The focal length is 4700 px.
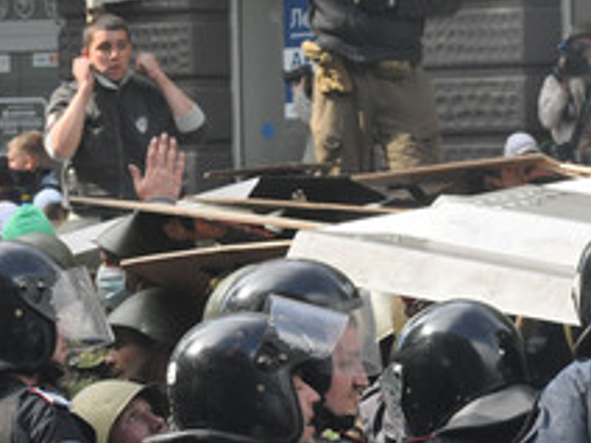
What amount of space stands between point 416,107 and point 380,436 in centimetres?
765

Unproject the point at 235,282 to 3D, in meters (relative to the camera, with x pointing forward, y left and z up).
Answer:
(10.49, 0.13, -0.14)

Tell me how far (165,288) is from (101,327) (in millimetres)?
2392

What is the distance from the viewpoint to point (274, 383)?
27.6 feet

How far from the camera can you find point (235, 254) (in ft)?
44.1

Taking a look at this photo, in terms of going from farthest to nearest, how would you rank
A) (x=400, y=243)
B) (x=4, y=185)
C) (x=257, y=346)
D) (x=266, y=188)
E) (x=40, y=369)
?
1. (x=4, y=185)
2. (x=266, y=188)
3. (x=400, y=243)
4. (x=40, y=369)
5. (x=257, y=346)

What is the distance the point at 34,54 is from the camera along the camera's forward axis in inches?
1345

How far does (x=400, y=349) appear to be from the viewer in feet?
32.6

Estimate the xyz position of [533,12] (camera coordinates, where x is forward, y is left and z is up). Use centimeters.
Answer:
(2993, -152, 133)

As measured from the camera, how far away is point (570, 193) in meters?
13.4

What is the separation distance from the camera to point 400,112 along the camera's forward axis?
18.3 metres

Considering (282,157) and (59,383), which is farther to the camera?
(282,157)

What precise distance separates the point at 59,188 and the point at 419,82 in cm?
503

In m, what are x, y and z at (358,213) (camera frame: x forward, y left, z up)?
(14.66, -0.20, 0.03)

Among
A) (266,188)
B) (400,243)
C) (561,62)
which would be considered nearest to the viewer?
(400,243)

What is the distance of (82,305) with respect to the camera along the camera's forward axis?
10780 mm

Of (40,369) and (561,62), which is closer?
(40,369)

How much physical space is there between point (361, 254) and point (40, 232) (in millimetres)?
3851

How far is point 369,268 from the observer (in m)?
12.0

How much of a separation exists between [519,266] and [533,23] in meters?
18.0

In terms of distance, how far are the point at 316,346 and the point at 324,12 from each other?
909 centimetres

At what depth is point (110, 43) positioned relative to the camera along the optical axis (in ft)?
57.7
